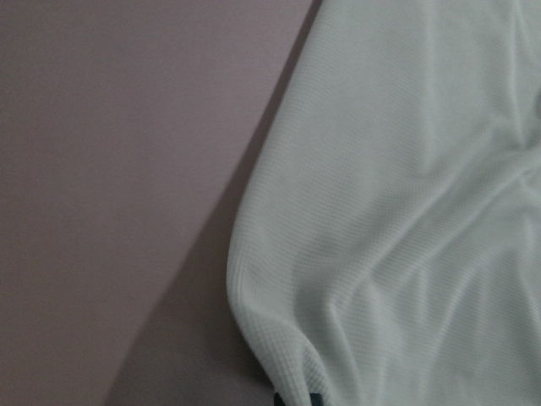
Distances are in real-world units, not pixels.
[INFO] est. distance pixel (467,370) to pixel (341,389): 121 millimeters
[INFO] est. distance pixel (319,104) to pixel (511,296): 213 millimeters
[INFO] est. distance pixel (298,24) to pixel (337,156): 79 millimeters
